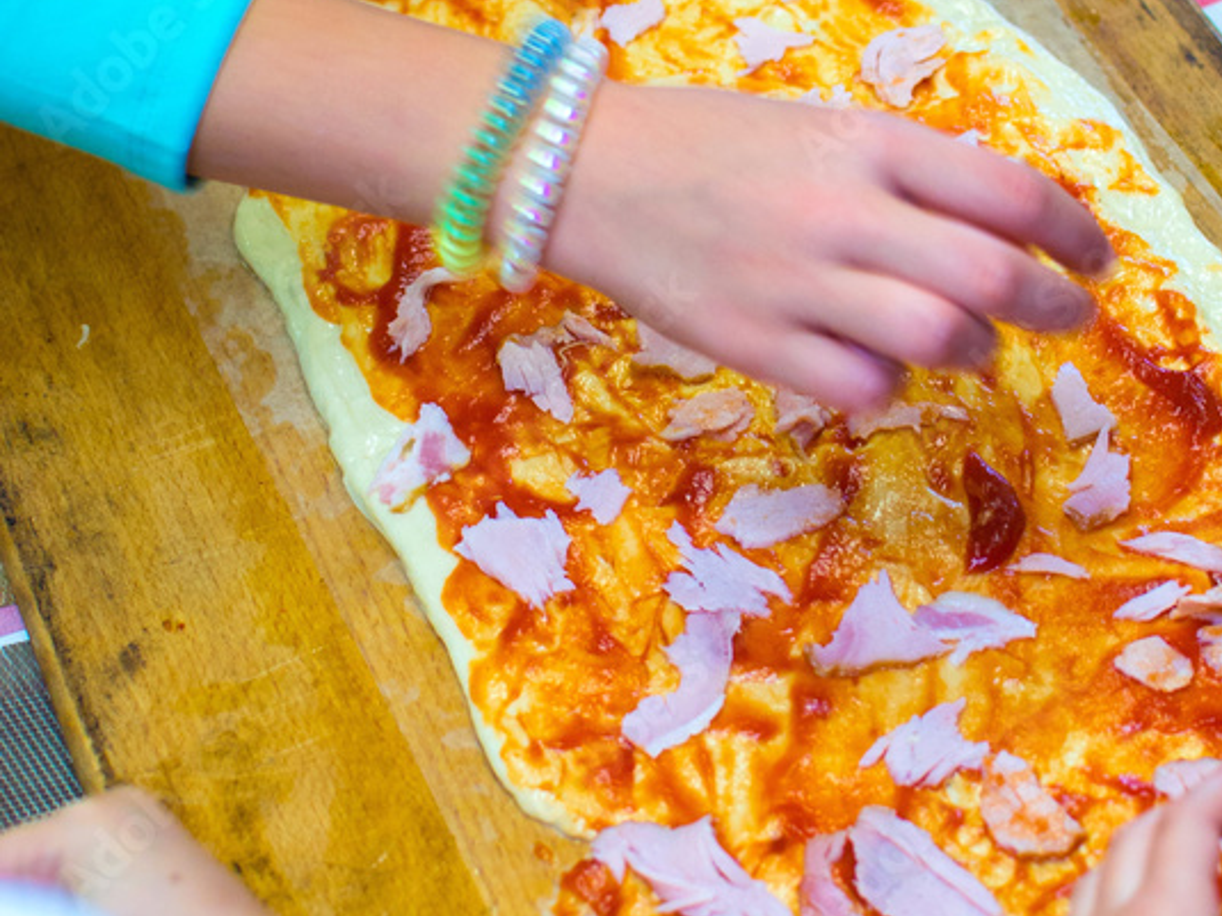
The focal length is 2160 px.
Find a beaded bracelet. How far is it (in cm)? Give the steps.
Position in the image: (494, 147)
Opposite edges: (444, 266), (551, 17)
Apparent span = √((551 − 444)² + (266 − 17)²) = 271 px
Actual span ≈ 5.6 cm
Depth = focal length × actual span ÷ apparent span = 2160 × 5.6 ÷ 271 = 44.6 cm
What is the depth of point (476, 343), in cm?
53.3
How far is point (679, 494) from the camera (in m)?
0.515
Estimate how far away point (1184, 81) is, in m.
0.576
